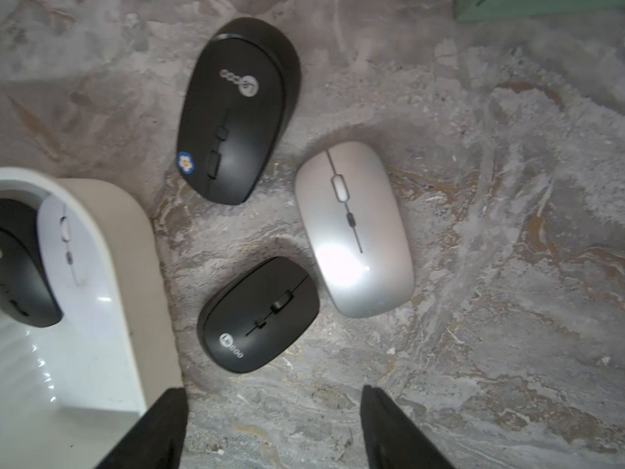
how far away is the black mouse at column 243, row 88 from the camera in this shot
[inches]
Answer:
I'd estimate 5.8 inches.
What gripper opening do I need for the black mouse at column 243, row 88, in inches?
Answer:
2.3 inches
